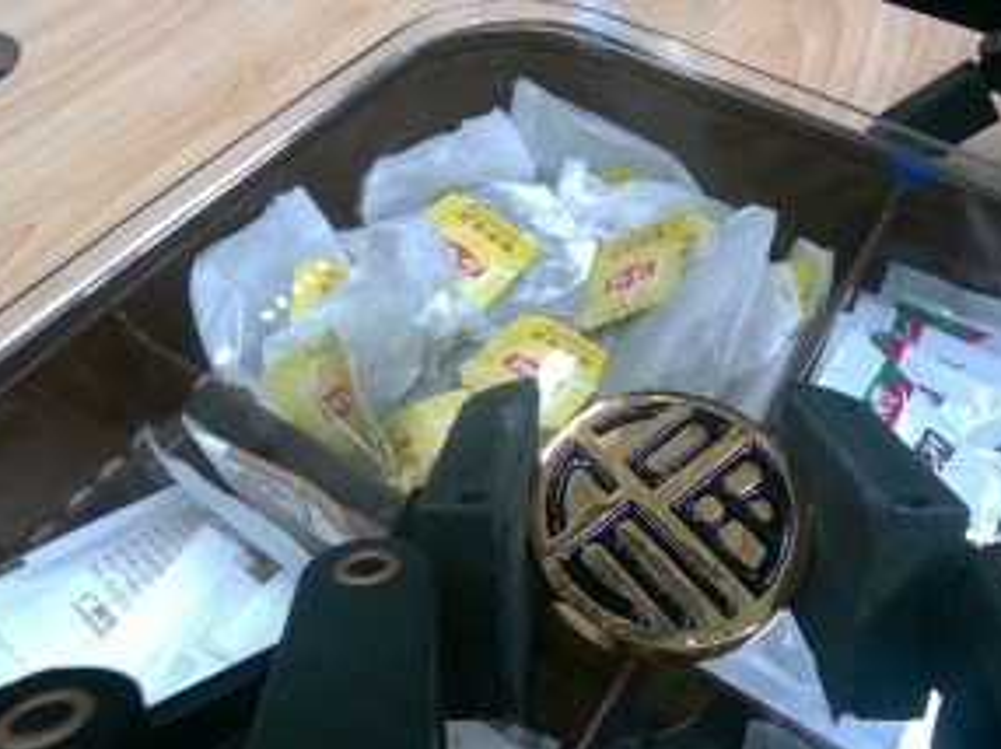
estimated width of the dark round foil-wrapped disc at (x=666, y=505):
30mm
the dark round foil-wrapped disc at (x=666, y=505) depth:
85mm
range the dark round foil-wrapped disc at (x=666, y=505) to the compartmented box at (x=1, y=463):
136mm
